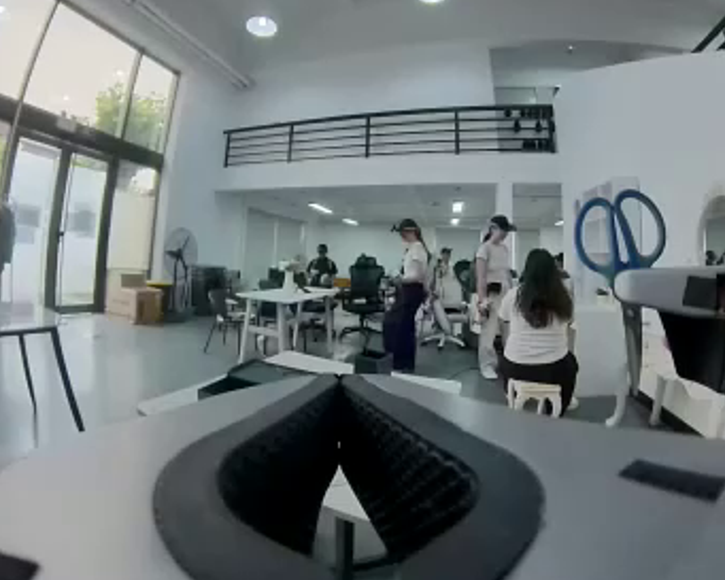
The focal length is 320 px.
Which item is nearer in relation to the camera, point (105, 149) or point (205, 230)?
point (105, 149)

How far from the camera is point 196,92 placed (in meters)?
4.669

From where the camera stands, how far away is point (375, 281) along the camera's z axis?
15.373ft

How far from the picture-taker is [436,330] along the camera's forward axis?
4.569 meters

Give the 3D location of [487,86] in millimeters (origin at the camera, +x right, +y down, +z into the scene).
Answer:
(2144, -3233, 4395)

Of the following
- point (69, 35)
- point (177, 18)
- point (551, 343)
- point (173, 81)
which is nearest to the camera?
point (551, 343)

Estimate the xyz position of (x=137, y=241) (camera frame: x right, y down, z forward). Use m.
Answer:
(-3.675, -0.657, 4.492)

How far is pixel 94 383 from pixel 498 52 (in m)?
7.805

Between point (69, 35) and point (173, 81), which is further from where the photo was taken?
point (173, 81)

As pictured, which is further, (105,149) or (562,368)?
(105,149)

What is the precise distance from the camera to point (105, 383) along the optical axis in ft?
7.102

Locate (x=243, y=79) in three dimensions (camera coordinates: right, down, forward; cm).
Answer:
(-238.5, -415.0, 521.5)

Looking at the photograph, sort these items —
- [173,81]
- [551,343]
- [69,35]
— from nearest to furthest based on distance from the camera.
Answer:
[551,343], [69,35], [173,81]

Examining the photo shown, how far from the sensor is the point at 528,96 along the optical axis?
5586 millimetres

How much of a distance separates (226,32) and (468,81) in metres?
4.734

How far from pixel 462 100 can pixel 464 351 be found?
12.648 feet

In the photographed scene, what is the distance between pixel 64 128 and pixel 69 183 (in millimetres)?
770

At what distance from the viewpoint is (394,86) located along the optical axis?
4756mm

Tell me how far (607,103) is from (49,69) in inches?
269.70

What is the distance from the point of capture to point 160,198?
4666 millimetres

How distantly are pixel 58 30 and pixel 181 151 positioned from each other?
276.1 cm

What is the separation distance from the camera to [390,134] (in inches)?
192.60

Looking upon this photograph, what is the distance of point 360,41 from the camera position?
466.5cm
